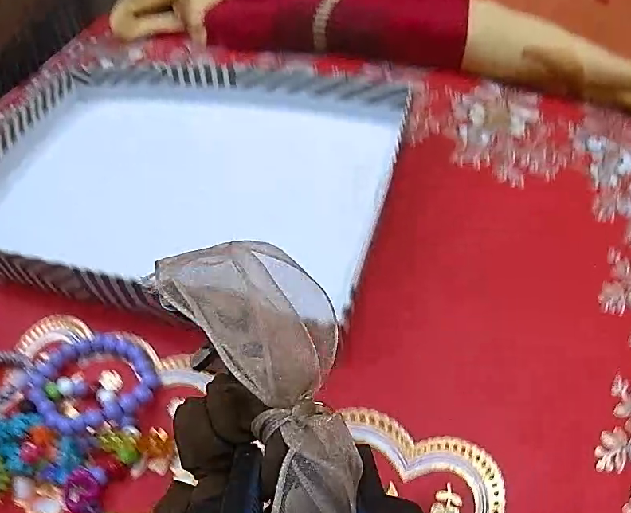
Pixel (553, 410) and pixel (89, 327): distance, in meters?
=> 0.259 m.
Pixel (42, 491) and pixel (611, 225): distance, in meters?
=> 0.396 m.
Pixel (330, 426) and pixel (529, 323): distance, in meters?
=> 0.189 m.
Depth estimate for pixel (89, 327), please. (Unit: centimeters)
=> 26.1 cm.
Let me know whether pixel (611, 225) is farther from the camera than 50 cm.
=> No.
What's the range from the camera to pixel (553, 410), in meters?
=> 0.221 m.
